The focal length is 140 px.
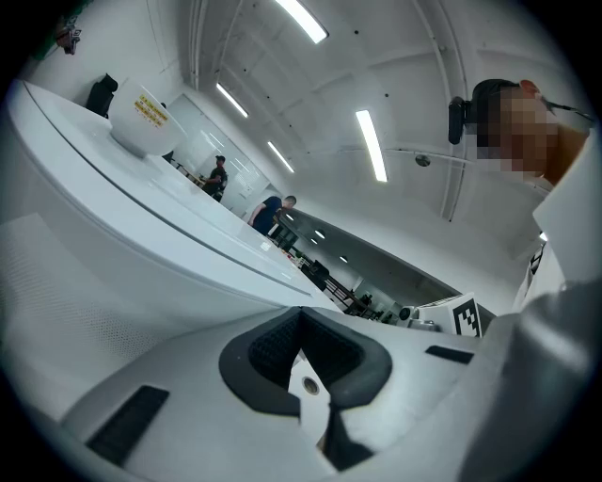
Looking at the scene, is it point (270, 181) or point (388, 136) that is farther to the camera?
point (270, 181)

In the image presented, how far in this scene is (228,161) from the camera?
4111mm

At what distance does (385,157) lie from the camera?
2.542 meters

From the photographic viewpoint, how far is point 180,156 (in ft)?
10.497

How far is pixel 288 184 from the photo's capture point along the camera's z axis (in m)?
5.532

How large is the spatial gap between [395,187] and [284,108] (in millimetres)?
3700

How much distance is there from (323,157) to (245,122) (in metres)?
2.969

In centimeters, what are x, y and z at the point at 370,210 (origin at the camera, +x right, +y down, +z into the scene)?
(185.9, -74.0, 350.5)

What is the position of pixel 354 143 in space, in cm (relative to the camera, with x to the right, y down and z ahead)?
(130.1, -228.3, 292.6)

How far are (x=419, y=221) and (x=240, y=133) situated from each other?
5.852 m

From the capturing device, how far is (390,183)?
2.985 metres

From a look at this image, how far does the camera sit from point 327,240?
17.554 feet

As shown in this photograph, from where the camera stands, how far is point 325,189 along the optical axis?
183.51 inches

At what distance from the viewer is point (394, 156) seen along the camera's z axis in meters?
2.358

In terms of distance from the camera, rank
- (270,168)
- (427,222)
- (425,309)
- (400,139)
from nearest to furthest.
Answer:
(425,309), (400,139), (427,222), (270,168)

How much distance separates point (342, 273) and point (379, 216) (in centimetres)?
273.7

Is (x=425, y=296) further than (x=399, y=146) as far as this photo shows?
Yes
